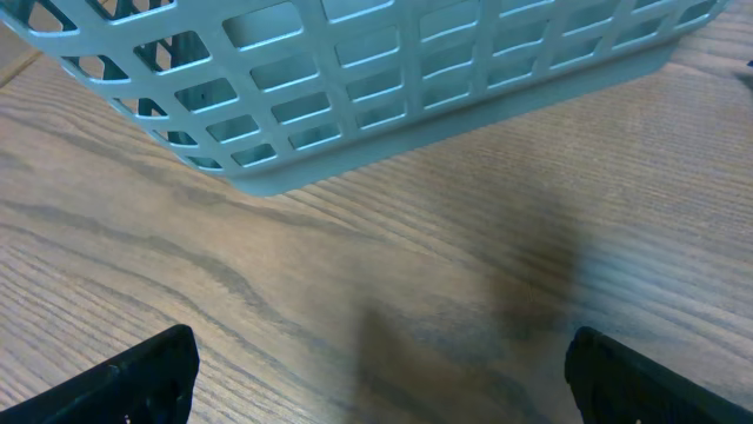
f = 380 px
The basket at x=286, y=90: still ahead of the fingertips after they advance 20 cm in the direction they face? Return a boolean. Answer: false
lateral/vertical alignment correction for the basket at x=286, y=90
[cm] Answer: 3.9 cm left, 4.8 cm up
